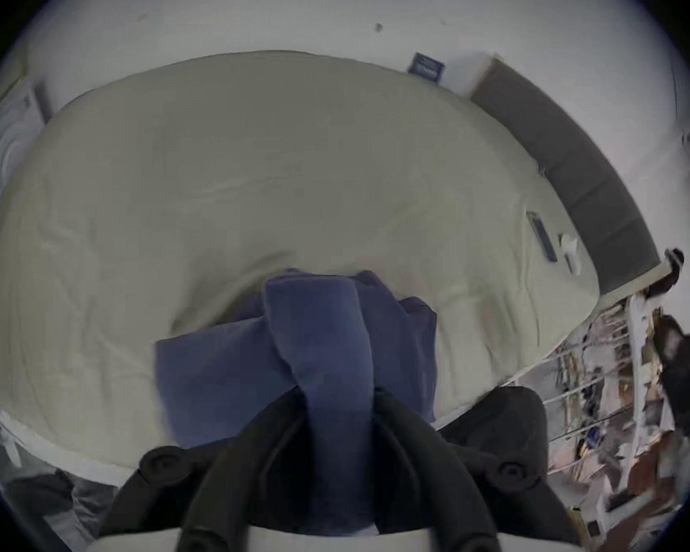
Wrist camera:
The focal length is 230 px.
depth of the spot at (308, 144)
approximately 317 mm
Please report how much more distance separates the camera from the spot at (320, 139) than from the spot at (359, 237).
approximately 60 mm
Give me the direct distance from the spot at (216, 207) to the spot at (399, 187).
approximately 260 mm
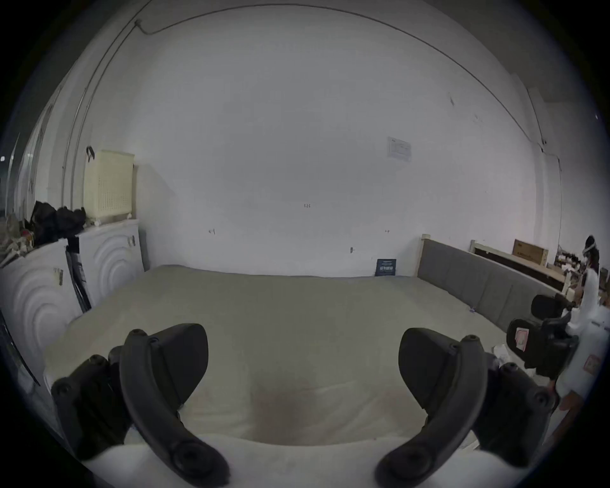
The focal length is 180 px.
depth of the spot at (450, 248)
approximately 936 mm
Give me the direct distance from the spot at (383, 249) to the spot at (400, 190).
approximately 466 mm
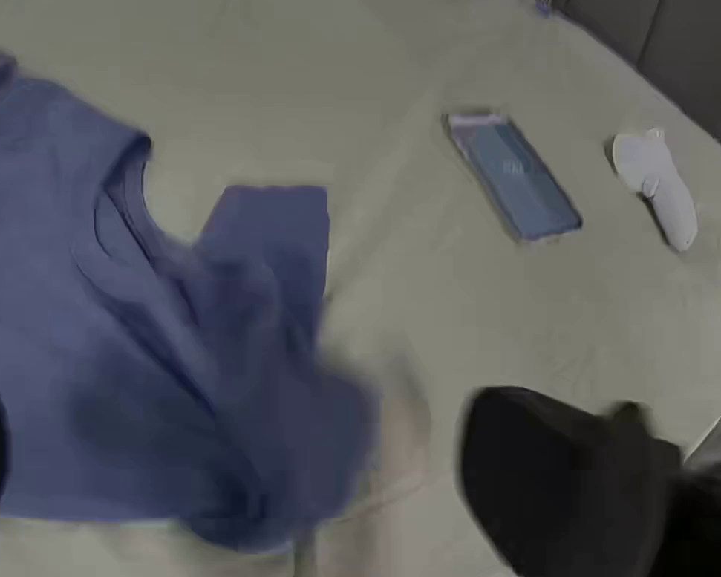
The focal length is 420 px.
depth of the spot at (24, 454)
approximately 158 mm
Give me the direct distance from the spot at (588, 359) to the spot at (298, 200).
approximately 218 mm
